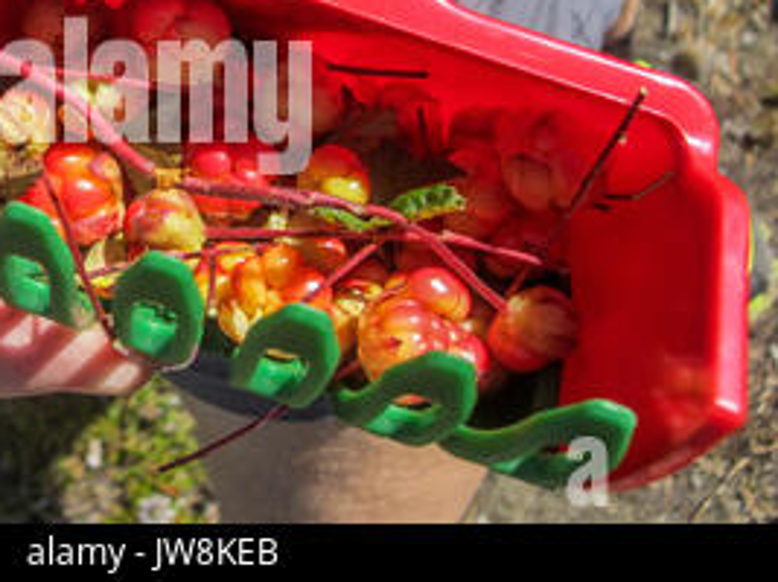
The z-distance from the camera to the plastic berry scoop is 27.0 centimetres.
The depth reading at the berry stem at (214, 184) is 27.3 centimetres.
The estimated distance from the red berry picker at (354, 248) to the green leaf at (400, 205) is 1.4 centimetres.
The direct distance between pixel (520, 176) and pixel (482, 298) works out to 2.3 centimetres.
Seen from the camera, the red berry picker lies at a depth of 28.6 centimetres.
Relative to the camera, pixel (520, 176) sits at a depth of 27.4 centimetres.
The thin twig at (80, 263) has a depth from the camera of 26.7 centimetres.
